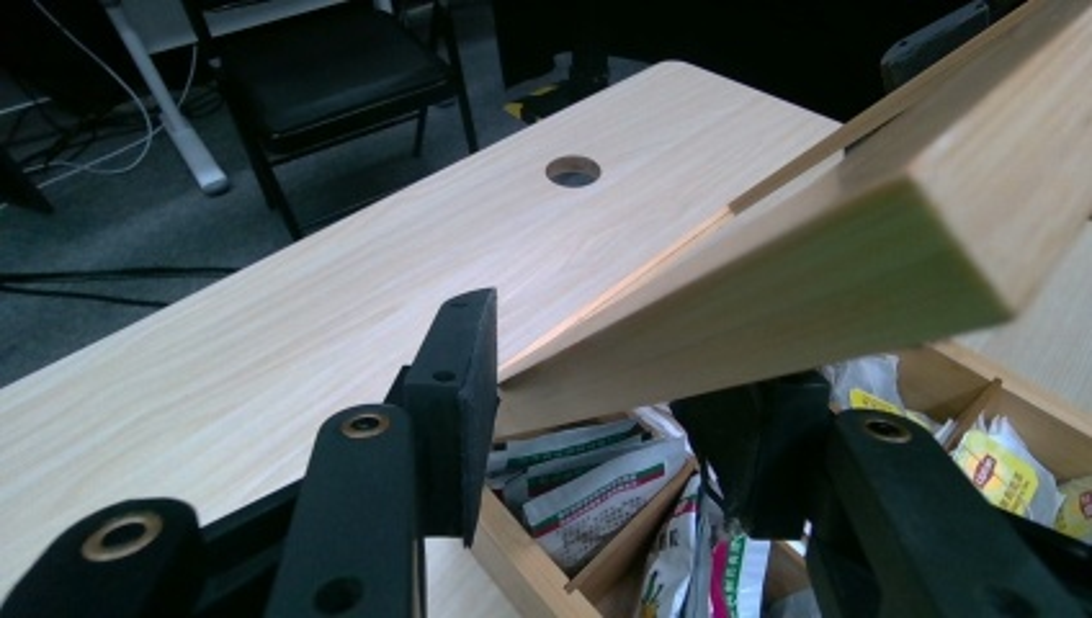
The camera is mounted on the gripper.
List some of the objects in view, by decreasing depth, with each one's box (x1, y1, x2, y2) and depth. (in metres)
1. black folding chair: [183, 0, 476, 239]; 1.065 m
2. yellow tea packet: [850, 389, 904, 415]; 0.264 m
3. tea bag packet: [634, 404, 685, 438]; 0.251 m
4. tea bag packet: [953, 417, 1061, 528]; 0.228 m
5. yellow tea packet: [953, 430, 1038, 518]; 0.225 m
6. tea bag packet: [634, 476, 701, 618]; 0.209 m

